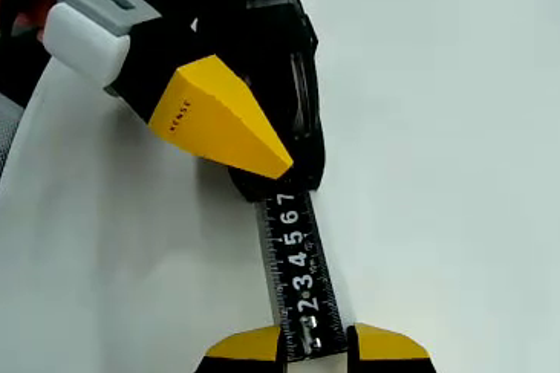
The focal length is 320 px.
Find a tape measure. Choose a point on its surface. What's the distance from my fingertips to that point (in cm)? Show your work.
Where the fingertips would meet: pixel (328, 313), depth ≈ 12.5 cm
Tape measure: pixel (302, 289), depth ≈ 11.4 cm
Ahead = object depth - fingertip depth = 11.4 - 12.5 = -1.1 cm
Right of the fingertips ≈ -1.0 cm
Down from the fingertips ≈ -1.6 cm
Distance = sqrt(ahead^2 + right^2 + down^2) = sqrt((-1.1)^2 + (-1.0)^2 + (-1.6)^2) = 2.2 cm
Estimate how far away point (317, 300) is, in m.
0.11
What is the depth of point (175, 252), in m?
0.15
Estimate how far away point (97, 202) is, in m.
0.16
